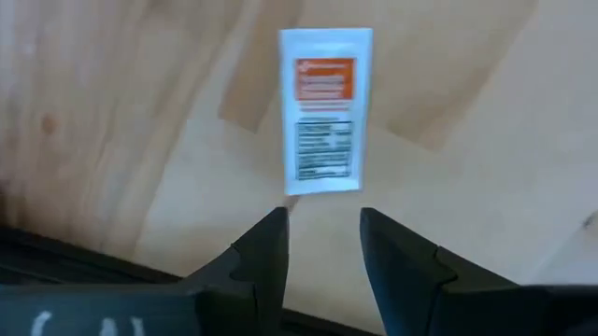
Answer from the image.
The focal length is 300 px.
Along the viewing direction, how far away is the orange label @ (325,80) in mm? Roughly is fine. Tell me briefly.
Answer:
The depth of the orange label @ (325,80) is 108 mm.
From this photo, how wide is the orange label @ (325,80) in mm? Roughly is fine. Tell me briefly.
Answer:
To grasp the orange label @ (325,80), the gripper must open about 14 mm.
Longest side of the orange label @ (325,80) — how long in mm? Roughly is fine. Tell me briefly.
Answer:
At full length, the orange label @ (325,80) measures close to 20 mm.
